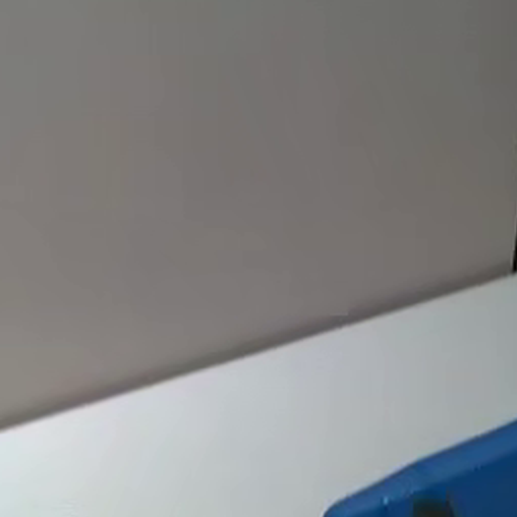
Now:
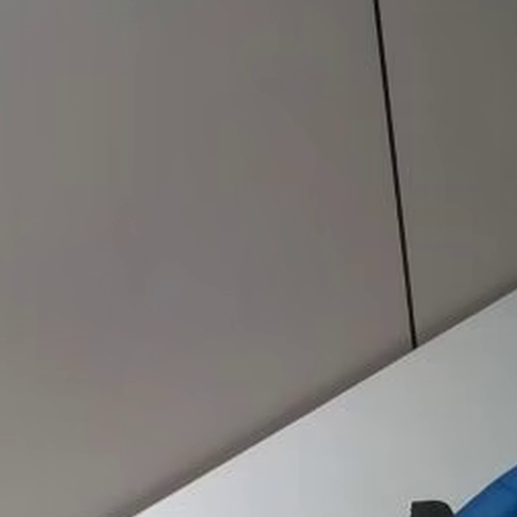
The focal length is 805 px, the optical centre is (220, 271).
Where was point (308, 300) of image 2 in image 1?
[416, 205]
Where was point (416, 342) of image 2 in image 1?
[516, 266]
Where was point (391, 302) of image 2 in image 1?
[500, 224]
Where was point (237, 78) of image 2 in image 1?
out of view
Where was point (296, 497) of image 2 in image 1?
[362, 385]
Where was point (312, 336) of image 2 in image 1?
[412, 241]
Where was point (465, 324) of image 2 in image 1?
out of view
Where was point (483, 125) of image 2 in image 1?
out of view
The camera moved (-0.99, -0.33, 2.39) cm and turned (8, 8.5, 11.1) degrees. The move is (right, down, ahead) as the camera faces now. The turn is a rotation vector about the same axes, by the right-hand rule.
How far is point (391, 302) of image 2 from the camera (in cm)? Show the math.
Same point in image 1: (500, 224)
Lens distortion: small
Without the rotation = (500, 224) rotated by (-8, -8.5, -11.1) degrees = (369, 296)
Parallax in x = 369 - 391 = -22 px
Pixels from centre = 369 - 220 = 149 px
Depth = (focal length * move right - pixels from centre * move ahead) / parallax = (805 * (-0.99) - 149 * 2.39) / (-22) = (-796.95 - 356.11) / (-22) = -1153.06 / (-22) = 52.4 cm
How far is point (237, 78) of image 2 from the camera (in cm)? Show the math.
Same point in image 1: out of view, so can't triangulate
Depth: about 42.3 cm
